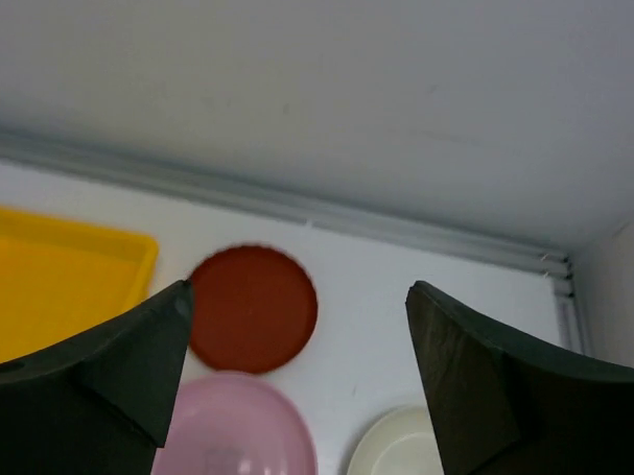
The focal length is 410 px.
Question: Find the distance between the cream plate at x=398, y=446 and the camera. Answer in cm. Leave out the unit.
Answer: 45.9

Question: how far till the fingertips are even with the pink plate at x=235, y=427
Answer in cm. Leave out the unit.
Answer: 5.1

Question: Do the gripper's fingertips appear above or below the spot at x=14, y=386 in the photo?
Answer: above

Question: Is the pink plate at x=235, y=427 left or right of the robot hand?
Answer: left

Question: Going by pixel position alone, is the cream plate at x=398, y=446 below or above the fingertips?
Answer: below

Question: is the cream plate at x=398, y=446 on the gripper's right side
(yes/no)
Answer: yes

